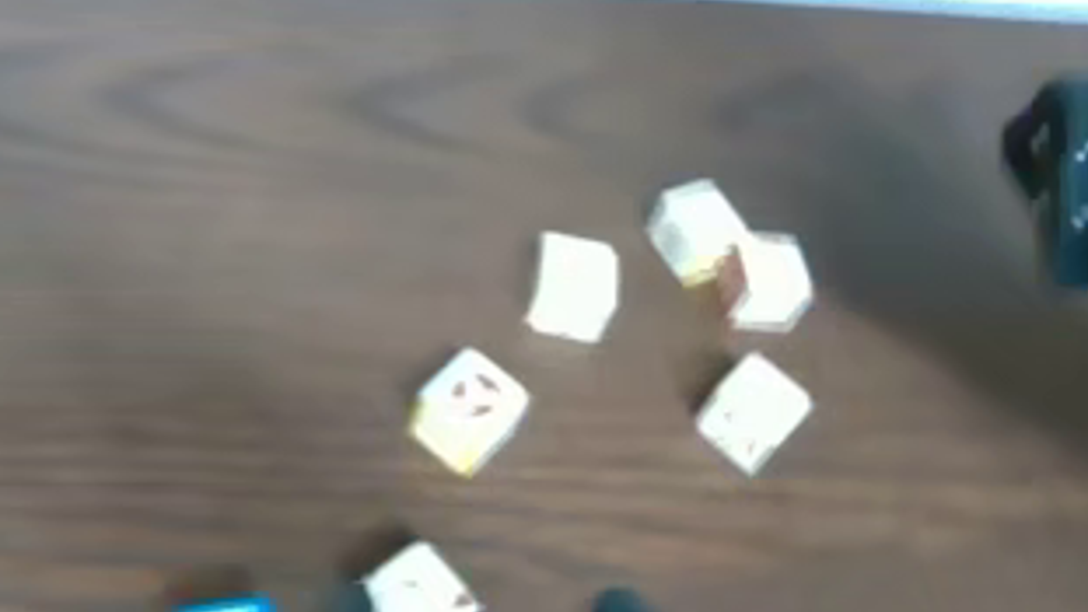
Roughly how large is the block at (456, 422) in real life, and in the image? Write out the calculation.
True size: about 4.1 cm
Opposite edges: (429, 450), (503, 376)
Apparent size = sqrt((503 - 429)^2 + (450 - 376)^2) = 105 px
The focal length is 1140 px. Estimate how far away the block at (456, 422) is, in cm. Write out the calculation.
Depth = focal length * true size / apparent size = 1140 * 4.1 / 105 = 44.5 cm
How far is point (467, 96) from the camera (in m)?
0.583
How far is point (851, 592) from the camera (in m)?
0.452
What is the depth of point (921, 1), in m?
0.724
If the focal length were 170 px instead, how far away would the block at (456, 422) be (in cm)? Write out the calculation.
Depth = focal length * true size / apparent size = 170 * 4.1 / 105 = 6.6 cm
